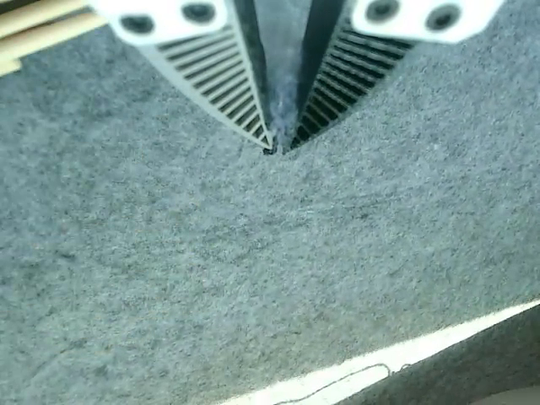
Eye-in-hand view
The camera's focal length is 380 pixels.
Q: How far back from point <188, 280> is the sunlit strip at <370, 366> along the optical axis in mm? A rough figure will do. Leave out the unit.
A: 112
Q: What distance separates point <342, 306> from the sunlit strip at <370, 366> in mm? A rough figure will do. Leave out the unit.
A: 87
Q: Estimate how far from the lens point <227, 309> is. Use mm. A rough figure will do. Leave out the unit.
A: 229
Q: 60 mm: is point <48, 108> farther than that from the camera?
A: Yes.
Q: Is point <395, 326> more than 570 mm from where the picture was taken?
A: No.
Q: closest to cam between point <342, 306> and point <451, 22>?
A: point <451, 22>
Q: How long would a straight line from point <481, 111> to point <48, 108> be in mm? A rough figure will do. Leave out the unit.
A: 240
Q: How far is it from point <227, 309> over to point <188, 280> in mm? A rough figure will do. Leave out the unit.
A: 35
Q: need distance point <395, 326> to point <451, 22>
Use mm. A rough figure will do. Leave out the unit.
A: 281
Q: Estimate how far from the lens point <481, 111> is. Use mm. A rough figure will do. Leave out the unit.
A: 243
